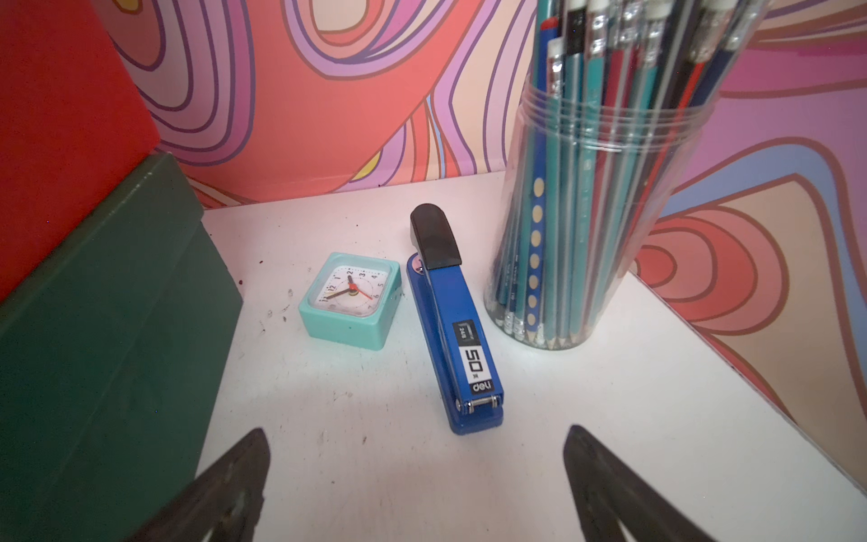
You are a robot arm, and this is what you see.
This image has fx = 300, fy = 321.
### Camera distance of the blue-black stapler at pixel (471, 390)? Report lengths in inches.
About 6.5 inches.

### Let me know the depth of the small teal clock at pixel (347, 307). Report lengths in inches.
About 8.4 inches.

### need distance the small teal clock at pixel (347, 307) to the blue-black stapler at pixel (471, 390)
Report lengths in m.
About 0.099 metres.

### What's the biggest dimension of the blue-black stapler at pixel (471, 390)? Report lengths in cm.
About 15.2 centimetres.

